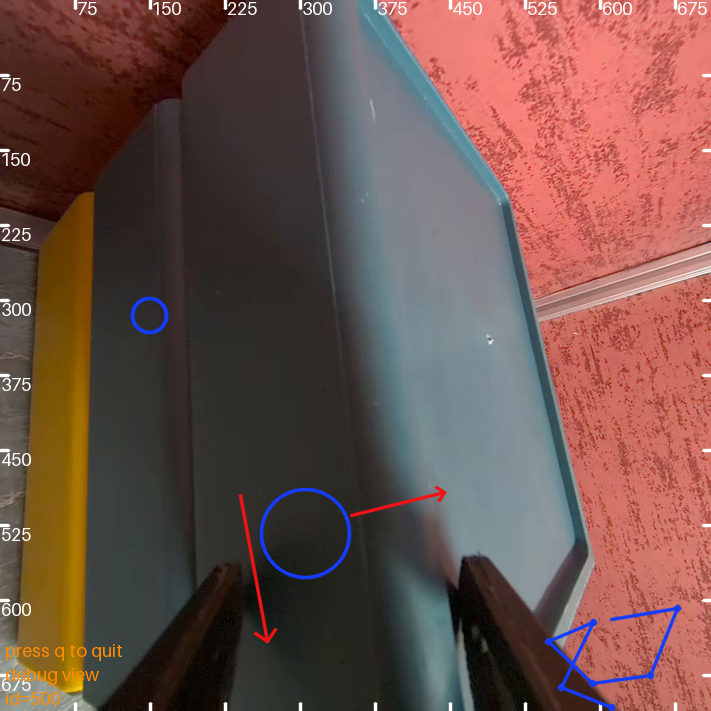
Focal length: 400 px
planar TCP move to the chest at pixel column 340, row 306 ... 2 millimetres left / 57 millimetres up
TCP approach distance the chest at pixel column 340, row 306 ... 21 millimetres
